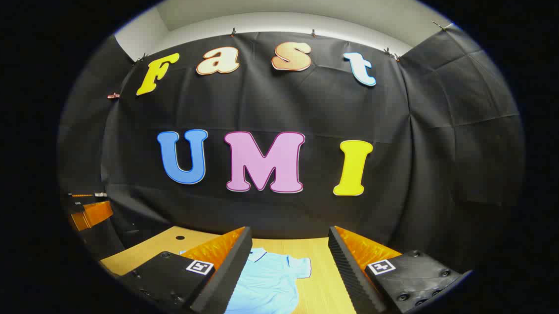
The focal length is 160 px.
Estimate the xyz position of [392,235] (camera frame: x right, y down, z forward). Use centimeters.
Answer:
(70.1, 56.3, 68.8)

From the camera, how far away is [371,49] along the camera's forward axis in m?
0.676

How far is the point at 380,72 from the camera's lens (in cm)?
68.8

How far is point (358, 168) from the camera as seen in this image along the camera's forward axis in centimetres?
70.4

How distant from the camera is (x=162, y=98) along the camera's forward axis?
638 mm

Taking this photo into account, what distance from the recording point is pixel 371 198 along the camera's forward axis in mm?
714

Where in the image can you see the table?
(319, 283)

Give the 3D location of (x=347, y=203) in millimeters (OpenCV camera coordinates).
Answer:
(342, 266, 717)

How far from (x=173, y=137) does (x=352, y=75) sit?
39.32 inches

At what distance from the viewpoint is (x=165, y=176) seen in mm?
686

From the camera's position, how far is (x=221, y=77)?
67.2 cm

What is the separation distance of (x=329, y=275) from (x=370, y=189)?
0.528 m

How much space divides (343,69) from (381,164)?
612 millimetres

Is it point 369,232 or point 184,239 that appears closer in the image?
point 184,239

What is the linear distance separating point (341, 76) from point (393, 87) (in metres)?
0.371

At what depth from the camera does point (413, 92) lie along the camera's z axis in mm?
643
